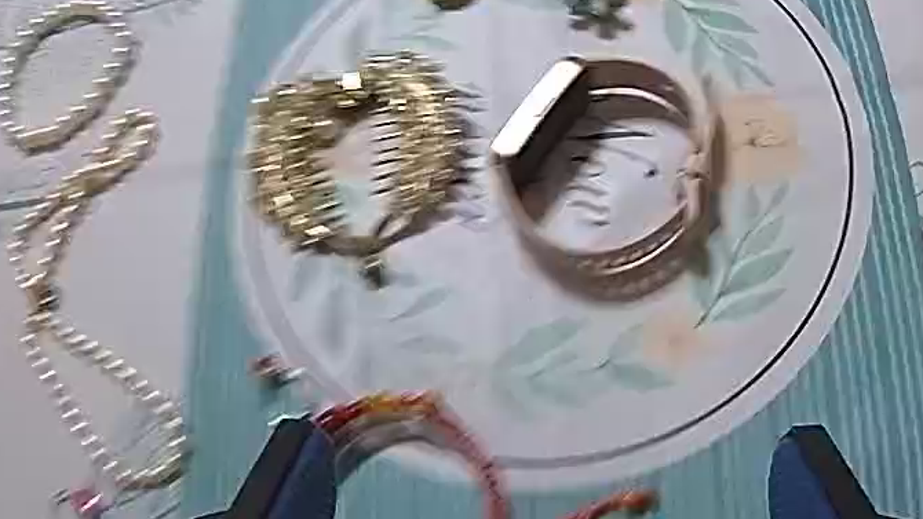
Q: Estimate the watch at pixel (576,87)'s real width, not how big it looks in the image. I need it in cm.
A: About 6.6 centimetres.
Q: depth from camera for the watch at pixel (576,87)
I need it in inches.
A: About 10.1 inches.
